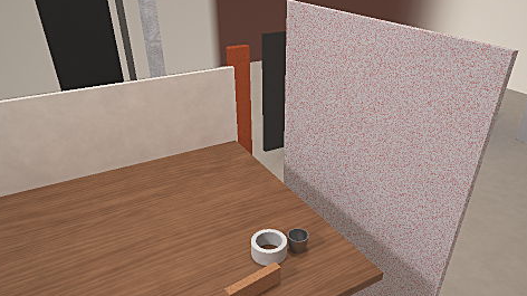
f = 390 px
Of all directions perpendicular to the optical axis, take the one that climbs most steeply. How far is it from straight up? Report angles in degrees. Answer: roughly 27°
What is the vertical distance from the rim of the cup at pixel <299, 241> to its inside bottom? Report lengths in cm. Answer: roughly 4.3 cm
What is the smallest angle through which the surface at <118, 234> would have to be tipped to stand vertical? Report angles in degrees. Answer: roughly 90°
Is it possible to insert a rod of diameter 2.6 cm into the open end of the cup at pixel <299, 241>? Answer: yes
